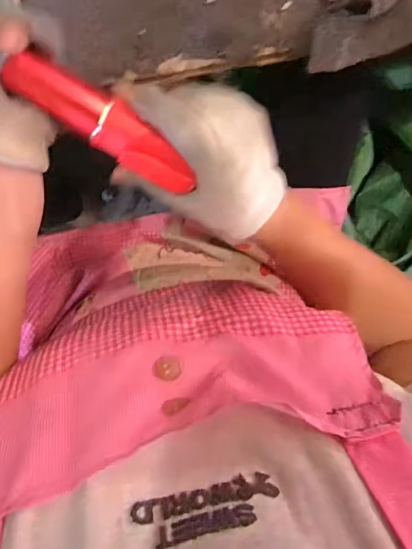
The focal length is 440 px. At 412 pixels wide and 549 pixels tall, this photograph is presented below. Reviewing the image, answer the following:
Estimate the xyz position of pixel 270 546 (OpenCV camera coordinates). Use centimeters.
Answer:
(2.7, 11.4, 19.1)

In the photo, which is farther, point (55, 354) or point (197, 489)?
point (55, 354)

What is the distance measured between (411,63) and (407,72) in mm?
14

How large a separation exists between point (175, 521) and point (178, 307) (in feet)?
0.481

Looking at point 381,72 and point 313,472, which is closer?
point 313,472

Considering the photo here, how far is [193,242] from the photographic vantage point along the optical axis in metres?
0.533

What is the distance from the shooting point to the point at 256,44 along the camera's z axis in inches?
13.59

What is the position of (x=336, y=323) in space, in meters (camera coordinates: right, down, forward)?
(0.089, 0.033, 0.306)

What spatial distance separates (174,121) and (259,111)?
0.072m

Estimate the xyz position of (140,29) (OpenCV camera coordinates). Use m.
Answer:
(-0.051, -0.190, 0.327)

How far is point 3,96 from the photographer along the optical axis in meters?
0.231

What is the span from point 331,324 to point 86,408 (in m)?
0.169

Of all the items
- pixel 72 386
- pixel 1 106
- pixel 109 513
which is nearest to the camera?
pixel 109 513

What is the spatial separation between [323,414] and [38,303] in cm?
34.5

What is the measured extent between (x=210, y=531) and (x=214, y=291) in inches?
6.93

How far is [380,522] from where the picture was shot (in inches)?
7.99

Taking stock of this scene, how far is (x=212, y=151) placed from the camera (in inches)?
10.40

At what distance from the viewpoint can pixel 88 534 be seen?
0.197 m

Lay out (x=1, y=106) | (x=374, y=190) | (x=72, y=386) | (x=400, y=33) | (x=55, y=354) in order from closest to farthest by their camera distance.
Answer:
(x=1, y=106)
(x=72, y=386)
(x=55, y=354)
(x=400, y=33)
(x=374, y=190)

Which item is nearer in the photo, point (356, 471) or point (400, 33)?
point (356, 471)

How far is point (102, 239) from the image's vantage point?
530 mm

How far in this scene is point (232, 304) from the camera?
12.47 inches

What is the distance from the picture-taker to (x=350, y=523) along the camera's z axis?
20.4 cm
